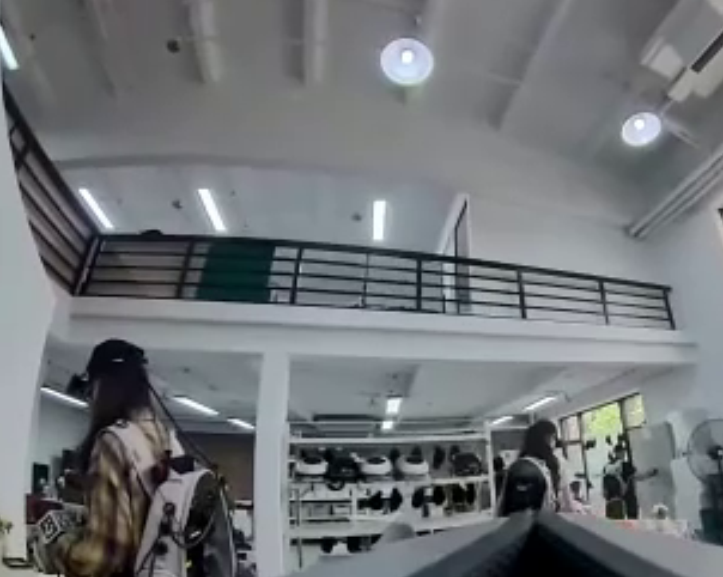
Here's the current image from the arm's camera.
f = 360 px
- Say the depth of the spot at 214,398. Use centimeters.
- 627.0 cm.
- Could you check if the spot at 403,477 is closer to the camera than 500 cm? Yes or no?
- Yes.
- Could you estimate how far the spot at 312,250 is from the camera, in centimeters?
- 452.0 cm.
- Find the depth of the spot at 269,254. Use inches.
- 175.5 in.
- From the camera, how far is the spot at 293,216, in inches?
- 285.5 in.
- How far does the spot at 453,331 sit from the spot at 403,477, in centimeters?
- 157.4 cm.
